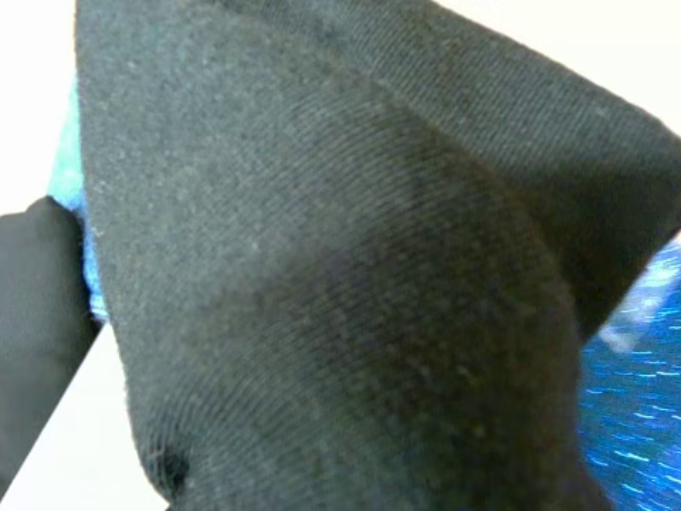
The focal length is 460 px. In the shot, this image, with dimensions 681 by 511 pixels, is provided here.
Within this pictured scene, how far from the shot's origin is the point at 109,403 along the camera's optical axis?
168 millimetres

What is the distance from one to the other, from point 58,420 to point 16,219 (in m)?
0.24

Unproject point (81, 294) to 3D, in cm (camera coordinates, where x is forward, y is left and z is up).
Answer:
(34.1, 19.7, -3.0)

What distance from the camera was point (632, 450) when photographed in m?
0.16

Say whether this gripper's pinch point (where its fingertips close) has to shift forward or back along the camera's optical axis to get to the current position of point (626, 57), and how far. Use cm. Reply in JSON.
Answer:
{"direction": "forward", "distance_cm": 15.5}

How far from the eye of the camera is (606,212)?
0.07m

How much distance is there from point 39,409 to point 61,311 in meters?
0.07

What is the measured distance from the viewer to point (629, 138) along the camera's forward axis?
74 millimetres

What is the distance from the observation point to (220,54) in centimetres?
7.2

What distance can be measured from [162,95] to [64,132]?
1.442 feet

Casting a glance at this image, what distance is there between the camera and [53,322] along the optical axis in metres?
0.33

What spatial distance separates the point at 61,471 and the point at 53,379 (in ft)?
0.62

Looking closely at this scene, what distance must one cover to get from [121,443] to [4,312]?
25.3 centimetres

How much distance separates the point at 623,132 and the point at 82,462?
7.63 inches

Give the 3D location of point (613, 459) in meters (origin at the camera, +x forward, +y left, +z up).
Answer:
(0.166, -0.097, -0.072)

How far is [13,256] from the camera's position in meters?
0.34

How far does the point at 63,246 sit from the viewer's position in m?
0.34

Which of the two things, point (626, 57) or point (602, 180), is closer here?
point (602, 180)

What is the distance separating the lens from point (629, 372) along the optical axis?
0.17m

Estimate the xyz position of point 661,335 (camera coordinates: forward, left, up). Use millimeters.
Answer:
(169, -115, -29)

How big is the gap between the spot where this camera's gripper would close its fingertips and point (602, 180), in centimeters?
6.8
